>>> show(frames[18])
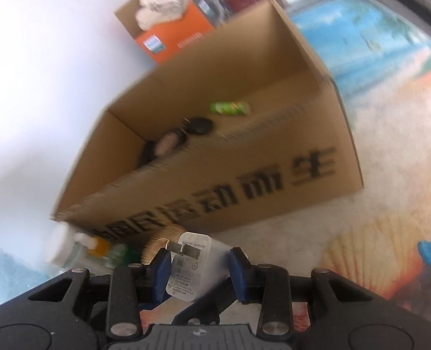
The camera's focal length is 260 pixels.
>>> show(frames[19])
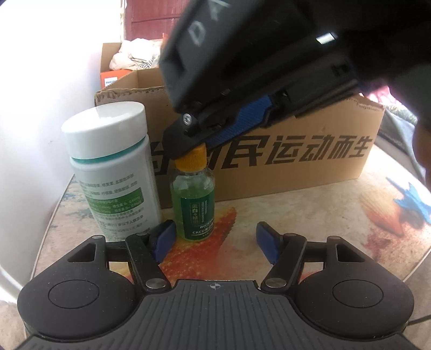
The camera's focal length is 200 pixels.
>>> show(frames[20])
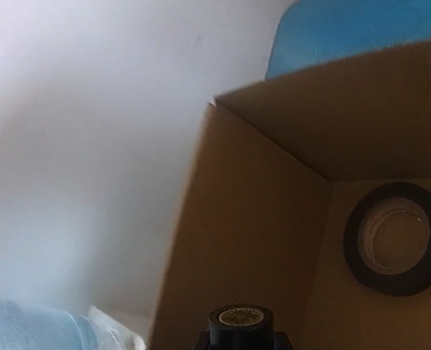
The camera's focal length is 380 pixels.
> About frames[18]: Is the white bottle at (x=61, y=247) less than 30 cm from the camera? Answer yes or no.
yes
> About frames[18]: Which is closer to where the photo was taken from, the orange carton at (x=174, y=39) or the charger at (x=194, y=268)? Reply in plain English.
Should be the charger.
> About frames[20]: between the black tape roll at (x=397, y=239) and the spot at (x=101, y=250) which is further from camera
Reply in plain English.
Farther: the spot at (x=101, y=250)
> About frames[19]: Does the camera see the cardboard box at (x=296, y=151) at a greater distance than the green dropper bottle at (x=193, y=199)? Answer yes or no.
yes
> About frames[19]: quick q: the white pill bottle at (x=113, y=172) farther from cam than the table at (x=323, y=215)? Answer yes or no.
no
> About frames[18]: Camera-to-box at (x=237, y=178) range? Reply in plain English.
That's 18 cm.
